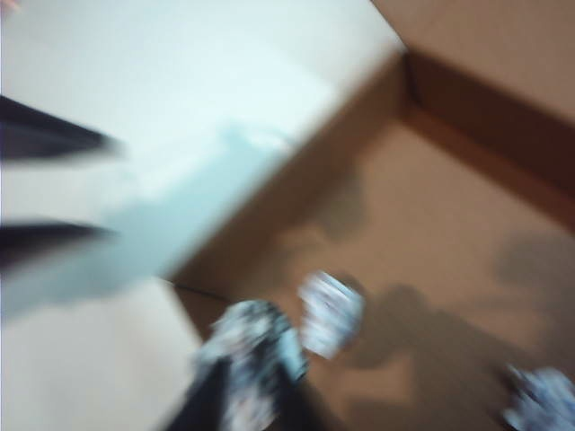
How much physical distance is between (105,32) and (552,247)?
1.731ft

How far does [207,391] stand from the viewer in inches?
3.26

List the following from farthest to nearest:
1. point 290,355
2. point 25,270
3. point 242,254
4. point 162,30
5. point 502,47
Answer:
point 162,30 > point 25,270 > point 242,254 > point 502,47 > point 290,355

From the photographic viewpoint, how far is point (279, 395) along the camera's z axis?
8.3cm

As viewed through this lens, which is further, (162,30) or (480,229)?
(162,30)

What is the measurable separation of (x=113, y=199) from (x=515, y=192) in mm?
332

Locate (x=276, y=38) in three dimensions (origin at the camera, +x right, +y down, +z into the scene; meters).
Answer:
(-0.015, -0.157, 0.365)

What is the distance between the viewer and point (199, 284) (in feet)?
0.86

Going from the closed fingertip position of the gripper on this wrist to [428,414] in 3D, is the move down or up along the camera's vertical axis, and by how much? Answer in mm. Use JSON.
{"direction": "down", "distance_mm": 65}

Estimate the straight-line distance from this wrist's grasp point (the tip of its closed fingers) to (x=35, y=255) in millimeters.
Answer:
100

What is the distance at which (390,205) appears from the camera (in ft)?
0.85

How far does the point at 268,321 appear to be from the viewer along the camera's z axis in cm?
12.1

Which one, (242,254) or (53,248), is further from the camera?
(242,254)

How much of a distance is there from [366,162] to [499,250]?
0.10m

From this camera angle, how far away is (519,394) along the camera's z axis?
7.68 inches

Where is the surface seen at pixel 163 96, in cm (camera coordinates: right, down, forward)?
(-12.9, -11.8, 40.9)

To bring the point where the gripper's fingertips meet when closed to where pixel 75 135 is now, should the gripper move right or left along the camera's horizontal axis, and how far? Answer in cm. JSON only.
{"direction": "left", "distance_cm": 7.4}

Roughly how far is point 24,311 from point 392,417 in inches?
13.77

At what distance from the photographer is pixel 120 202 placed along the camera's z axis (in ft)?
1.25

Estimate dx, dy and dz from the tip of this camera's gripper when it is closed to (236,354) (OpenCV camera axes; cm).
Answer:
(-0.7, 0.3, 2.1)

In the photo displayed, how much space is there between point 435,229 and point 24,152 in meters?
0.21

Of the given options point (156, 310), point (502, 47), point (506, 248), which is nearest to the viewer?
point (502, 47)

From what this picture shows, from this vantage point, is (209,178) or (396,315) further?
(209,178)

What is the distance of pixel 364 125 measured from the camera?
0.27 meters

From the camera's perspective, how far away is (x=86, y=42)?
0.52 meters

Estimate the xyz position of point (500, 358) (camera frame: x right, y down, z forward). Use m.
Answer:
(0.104, 0.072, 0.205)

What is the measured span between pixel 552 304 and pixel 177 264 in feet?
0.66
